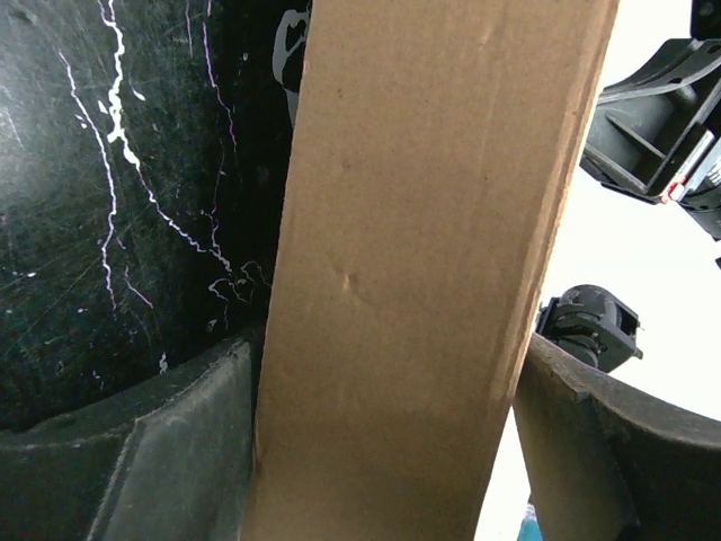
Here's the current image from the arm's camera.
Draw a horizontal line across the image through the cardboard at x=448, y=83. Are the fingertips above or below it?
below
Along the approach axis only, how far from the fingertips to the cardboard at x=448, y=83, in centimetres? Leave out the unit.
0.6
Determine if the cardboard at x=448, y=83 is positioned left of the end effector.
no
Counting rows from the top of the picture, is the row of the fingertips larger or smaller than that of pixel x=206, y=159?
larger
